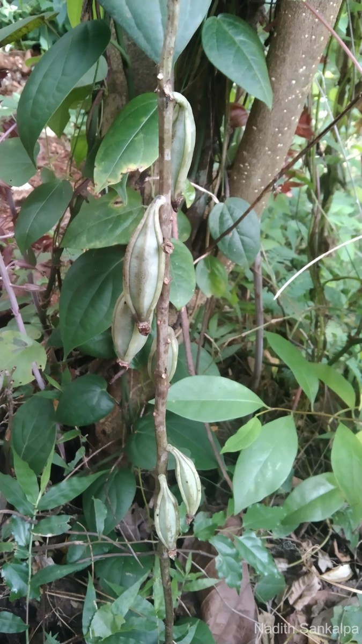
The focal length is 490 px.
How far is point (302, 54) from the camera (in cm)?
42.5
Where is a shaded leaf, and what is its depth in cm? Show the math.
Location: (58, 77)
Edge pixels: (19, 134), (98, 20)
Span in pixels = sqrt((98 - 19)^2 + (134 - 20)^2) = 139 px
True span ≈ 9.5 cm
Distance from the camera = focal length * true span / span in pixels = 490 * 9.5 / 139 = 33.5 cm
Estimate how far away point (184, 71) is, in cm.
43.6
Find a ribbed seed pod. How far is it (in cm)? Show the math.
Location: (145, 266)
Edge pixels: (140, 332), (159, 194)
Span in pixels = sqrt((159 - 140)^2 + (332 - 194)^2) = 139 px
True span ≈ 6.5 cm
Distance from the camera = focal length * true span / span in pixels = 490 * 6.5 / 139 = 22.9 cm
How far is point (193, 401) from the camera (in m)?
0.387
